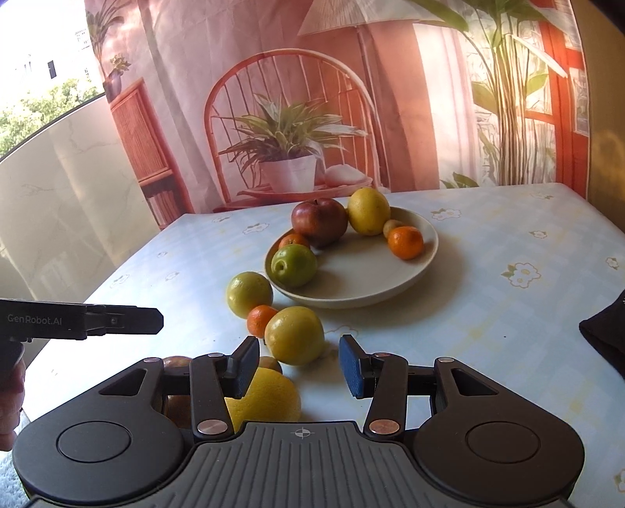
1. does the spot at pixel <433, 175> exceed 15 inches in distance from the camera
yep
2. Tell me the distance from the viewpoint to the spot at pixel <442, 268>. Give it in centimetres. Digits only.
28.3
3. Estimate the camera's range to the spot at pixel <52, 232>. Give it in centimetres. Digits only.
81.3
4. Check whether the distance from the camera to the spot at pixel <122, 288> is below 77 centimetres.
yep
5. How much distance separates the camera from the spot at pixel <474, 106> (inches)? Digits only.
16.8
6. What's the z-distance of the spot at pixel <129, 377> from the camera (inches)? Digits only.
2.9
